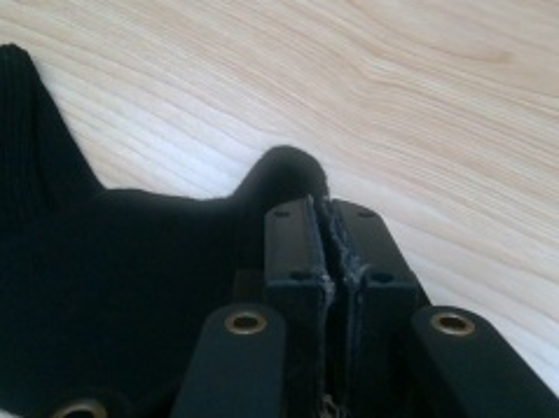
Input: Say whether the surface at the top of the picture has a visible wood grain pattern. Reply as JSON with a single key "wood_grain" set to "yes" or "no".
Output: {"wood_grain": "yes"}
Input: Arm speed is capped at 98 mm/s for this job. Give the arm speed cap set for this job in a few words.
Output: 98 mm/s
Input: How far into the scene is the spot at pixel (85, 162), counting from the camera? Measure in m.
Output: Approximately 0.213 m
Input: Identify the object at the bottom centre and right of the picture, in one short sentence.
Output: It is a gripper with two jaws.
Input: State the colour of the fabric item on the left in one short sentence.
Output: The fabric item is very dark, black or nearly black.
